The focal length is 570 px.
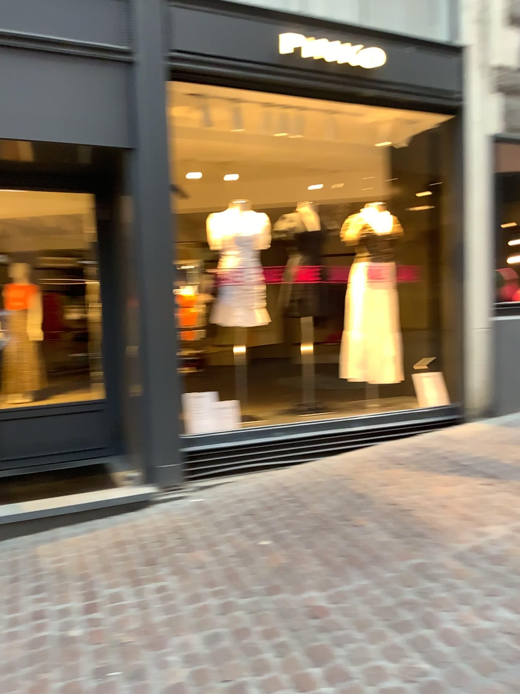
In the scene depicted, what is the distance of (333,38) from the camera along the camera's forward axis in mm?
4234

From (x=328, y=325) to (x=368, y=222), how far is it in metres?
0.94

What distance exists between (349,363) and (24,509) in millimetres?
2769

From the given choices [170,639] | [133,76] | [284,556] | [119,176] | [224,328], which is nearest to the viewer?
[170,639]

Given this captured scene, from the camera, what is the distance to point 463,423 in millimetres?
4805

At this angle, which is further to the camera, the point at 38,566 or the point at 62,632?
the point at 38,566

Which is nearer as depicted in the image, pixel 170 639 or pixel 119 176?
pixel 170 639

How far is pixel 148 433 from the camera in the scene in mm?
3826

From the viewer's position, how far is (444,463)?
3.88 m

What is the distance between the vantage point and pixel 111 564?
2.94 meters

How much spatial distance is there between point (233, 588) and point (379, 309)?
2.83 m

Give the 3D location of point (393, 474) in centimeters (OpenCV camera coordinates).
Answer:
(89, 89, 380)

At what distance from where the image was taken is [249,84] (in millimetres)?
4047

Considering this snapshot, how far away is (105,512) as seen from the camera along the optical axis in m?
3.62

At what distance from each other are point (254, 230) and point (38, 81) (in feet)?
5.71

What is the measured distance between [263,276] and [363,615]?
2598 millimetres

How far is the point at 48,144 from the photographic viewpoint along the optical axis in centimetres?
359

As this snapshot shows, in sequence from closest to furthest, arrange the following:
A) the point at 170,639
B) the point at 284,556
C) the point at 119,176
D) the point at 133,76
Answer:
the point at 170,639 < the point at 284,556 < the point at 133,76 < the point at 119,176

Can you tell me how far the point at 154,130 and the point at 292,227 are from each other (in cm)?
141

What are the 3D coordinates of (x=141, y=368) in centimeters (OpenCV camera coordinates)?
(-79, 20, 385)

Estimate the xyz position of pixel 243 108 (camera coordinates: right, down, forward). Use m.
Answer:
(-0.11, -1.75, 4.36)

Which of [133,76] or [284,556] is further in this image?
[133,76]

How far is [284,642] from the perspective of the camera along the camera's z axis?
2164 millimetres
